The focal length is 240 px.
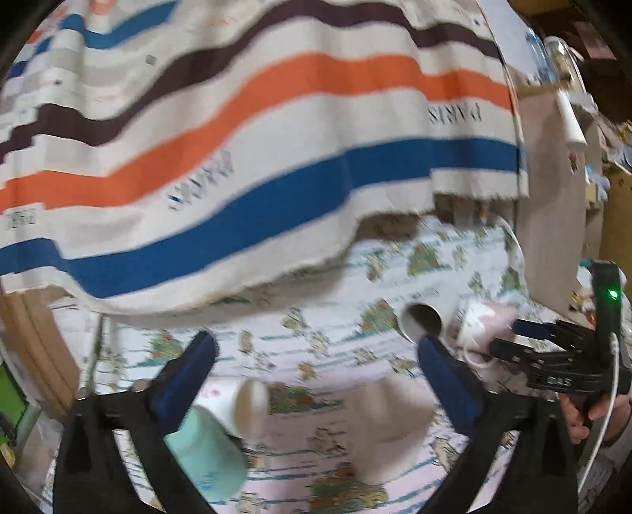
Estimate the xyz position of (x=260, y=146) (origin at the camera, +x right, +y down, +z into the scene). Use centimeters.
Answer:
(-6.0, -13.0, 24.2)

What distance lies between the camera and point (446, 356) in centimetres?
8.6

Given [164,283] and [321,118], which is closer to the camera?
[321,118]

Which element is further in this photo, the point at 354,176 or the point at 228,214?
the point at 354,176

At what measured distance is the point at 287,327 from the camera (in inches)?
15.80

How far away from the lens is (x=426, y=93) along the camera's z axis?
352mm

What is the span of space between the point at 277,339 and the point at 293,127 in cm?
32.5

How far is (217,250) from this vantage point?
277 mm

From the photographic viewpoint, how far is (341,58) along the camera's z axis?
0.849 feet

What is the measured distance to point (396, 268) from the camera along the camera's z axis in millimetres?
419

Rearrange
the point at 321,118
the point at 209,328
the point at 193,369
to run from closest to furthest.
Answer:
the point at 193,369, the point at 321,118, the point at 209,328

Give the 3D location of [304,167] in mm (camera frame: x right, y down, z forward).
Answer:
(-11, -105, 250)

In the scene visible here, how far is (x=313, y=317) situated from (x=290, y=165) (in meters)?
0.257

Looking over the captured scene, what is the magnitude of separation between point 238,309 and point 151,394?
1.085 ft

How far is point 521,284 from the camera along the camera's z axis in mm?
445

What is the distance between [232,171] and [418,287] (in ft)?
1.236

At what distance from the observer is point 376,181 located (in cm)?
33.9

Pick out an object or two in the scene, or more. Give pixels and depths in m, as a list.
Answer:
- mint-green cup (205,454): 0.144 m
- mug (483,323): 0.281 m
